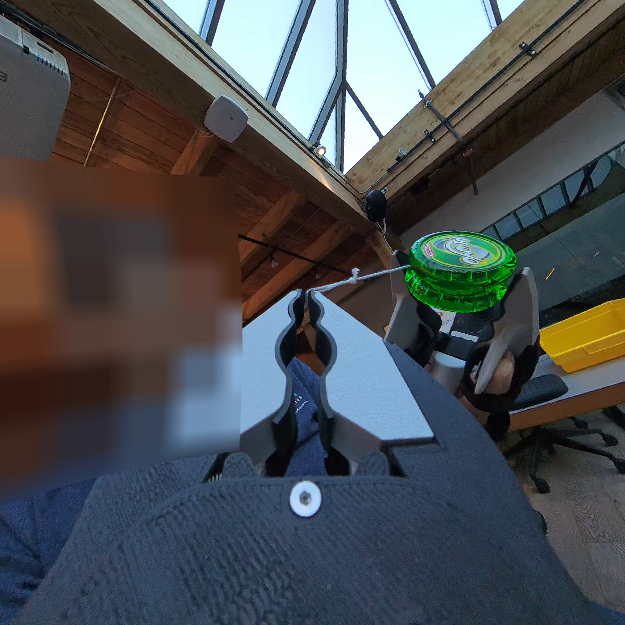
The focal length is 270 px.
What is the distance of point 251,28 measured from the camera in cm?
267.5

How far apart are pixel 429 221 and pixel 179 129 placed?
4.062 meters

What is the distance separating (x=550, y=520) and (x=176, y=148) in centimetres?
367.8

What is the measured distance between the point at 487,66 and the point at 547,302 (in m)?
3.106

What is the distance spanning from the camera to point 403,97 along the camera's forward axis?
3.779m

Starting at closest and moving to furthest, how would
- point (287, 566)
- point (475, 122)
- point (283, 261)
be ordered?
1. point (287, 566)
2. point (475, 122)
3. point (283, 261)

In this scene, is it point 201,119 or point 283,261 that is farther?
point 283,261

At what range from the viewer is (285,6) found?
109.73 inches

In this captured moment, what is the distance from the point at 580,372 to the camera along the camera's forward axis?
0.620 m

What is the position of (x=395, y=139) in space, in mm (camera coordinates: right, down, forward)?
(1192, -2493, 3843)

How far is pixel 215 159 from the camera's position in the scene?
2653mm

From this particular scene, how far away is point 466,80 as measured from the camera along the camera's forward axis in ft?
11.001

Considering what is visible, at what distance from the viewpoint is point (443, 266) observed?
14.6 cm

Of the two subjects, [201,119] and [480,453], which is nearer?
[480,453]

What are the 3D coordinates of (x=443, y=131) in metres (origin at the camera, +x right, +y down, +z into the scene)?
(1.694, -2.339, 3.467)

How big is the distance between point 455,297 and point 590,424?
293.8 cm

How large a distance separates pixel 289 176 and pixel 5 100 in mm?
1783

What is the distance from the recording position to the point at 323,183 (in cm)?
277.9

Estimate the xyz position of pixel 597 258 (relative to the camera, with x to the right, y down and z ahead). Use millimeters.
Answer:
(3743, -713, 3538)

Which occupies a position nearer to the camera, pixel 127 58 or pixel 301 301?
pixel 301 301

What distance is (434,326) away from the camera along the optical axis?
22.4 centimetres

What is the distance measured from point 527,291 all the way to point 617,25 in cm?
556.9

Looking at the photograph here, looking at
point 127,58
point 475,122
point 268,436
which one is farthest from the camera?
point 475,122
